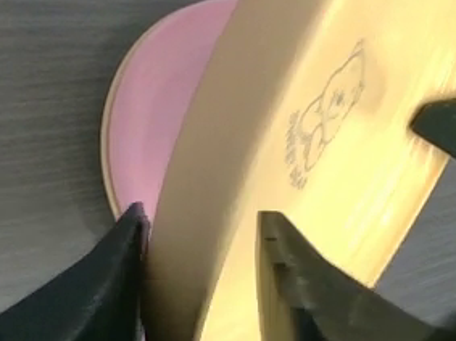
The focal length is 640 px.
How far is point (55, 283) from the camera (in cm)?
9.5
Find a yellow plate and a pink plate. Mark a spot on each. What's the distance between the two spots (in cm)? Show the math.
Yellow plate: at (377, 5), depth ≈ 18.2 cm
Pink plate: at (160, 73), depth ≈ 37.6 cm
Gap across the image ≈ 8.1 cm
Depth gap = 37.6 - 18.2 = 19.4 cm
Straight-line distance = sqrt(gap across the image^2 + depth gap^2) = sqrt(8.1^2 + 19.4^2) = 21.0 cm
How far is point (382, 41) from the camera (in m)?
0.198
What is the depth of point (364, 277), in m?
0.245
